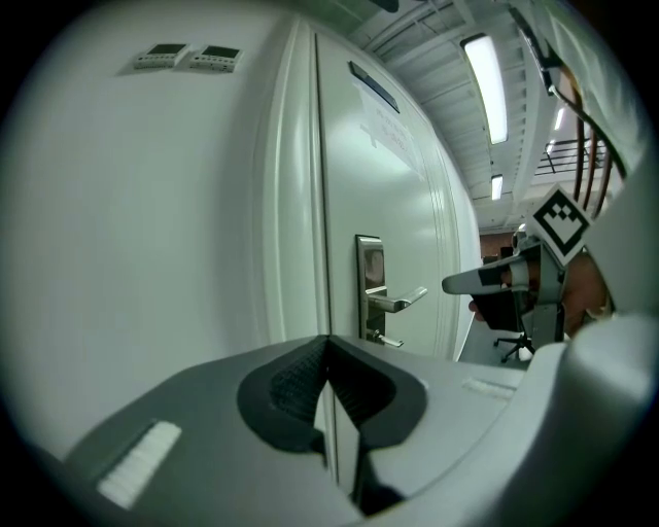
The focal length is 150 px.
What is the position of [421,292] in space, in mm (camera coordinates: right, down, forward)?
(187, 61, 284)

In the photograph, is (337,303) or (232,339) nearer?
(232,339)

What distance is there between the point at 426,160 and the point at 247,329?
90.8 centimetres

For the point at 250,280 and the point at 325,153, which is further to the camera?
the point at 325,153

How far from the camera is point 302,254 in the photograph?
19.4cm

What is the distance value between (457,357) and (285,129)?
1.903 meters

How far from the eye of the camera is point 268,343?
157mm

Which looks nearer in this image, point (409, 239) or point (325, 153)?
point (325, 153)

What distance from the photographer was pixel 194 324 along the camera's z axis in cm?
12.7

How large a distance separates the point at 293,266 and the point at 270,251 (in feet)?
0.114

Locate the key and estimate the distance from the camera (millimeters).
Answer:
[385, 339], 284 millimeters

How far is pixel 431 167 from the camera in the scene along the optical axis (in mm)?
630

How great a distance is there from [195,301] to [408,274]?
431 mm

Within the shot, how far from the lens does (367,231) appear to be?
0.286 m

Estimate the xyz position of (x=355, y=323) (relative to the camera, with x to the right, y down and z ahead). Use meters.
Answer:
(0.047, 0.107, 0.260)

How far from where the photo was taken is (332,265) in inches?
9.21

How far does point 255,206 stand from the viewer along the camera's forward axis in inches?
6.39

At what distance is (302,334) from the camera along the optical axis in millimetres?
187
